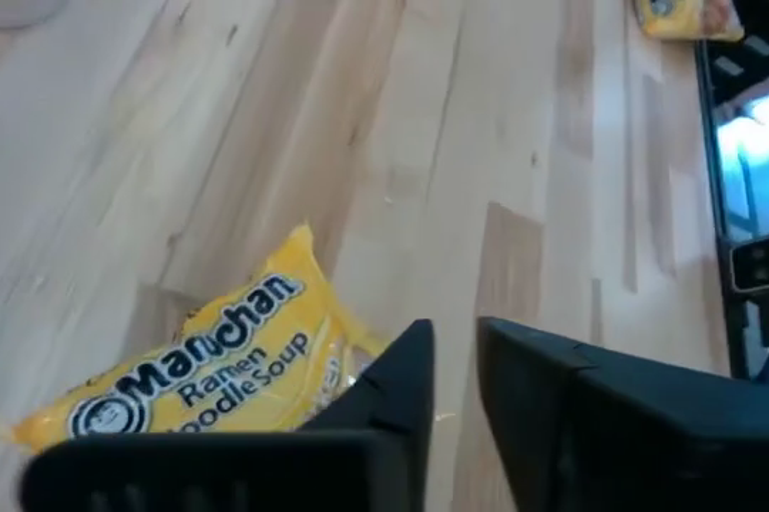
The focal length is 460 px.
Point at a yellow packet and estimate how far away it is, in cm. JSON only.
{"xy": [684, 23], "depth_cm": 46.4}
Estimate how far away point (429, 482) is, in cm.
23.1
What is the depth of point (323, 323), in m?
0.233
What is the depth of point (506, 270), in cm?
29.6
